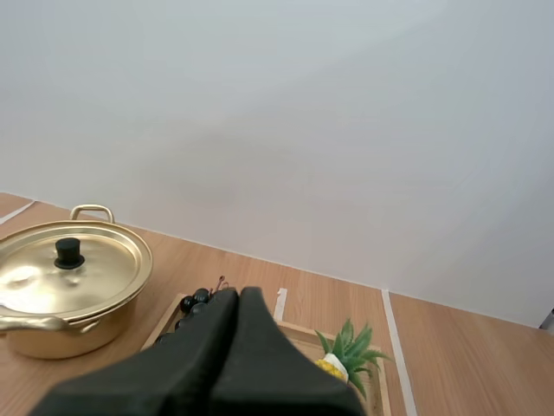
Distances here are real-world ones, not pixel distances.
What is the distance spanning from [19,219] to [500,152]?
2.342 ft

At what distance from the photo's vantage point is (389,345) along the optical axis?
1.462 feet

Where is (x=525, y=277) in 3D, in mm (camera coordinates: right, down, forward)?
(377, 102, 510)

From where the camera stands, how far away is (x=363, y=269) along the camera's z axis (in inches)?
21.44

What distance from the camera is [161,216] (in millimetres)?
557

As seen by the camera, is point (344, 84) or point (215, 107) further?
point (215, 107)

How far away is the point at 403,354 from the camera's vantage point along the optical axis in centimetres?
43.6

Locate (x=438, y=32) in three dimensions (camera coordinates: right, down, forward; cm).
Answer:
(18.1, -20.4, 38.1)

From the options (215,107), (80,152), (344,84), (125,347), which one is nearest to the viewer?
(125,347)

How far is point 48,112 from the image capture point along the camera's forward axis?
1.658 ft

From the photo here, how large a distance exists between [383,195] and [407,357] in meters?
0.219

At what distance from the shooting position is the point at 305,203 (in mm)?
509

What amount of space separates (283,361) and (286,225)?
466 mm

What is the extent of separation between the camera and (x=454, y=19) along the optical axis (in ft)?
1.223

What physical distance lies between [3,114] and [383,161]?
0.581m

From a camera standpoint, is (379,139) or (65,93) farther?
(65,93)

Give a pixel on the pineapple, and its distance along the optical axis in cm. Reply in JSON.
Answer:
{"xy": [346, 354], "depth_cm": 33.9}

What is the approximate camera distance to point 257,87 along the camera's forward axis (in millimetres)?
443
